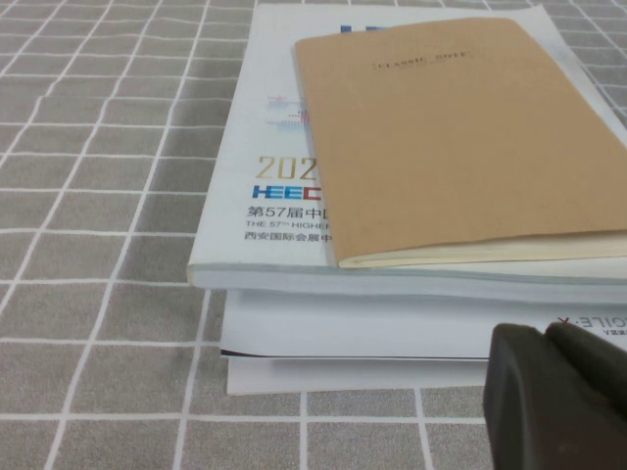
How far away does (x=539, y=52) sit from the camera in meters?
0.384

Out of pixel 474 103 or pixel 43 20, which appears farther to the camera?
pixel 43 20

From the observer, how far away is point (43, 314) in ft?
0.931

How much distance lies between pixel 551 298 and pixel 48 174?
296 millimetres

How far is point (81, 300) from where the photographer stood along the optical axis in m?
0.291

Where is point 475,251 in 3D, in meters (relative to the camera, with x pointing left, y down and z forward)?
(-0.065, 0.004, 0.245)

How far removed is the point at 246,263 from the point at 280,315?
1.19 inches

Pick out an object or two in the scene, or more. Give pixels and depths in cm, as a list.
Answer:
- books (393, 186): 27.5 cm

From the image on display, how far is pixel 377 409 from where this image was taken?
24.5 centimetres

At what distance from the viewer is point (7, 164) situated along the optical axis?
379 millimetres

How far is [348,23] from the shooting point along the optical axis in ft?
1.459

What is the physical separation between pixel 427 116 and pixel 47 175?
23.2 cm

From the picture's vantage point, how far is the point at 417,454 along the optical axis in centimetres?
23.0

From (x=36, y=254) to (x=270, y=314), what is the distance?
144mm

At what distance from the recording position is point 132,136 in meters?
0.405

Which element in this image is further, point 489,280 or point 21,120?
point 21,120

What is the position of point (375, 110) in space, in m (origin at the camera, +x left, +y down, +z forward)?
(-0.033, -0.073, 0.332)

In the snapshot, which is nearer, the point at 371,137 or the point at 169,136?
the point at 371,137
